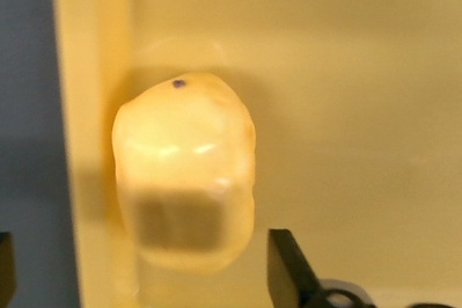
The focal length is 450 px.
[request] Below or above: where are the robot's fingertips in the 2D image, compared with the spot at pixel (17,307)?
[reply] Above
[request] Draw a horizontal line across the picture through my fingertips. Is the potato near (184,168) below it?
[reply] No
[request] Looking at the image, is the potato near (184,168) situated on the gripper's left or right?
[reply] Right
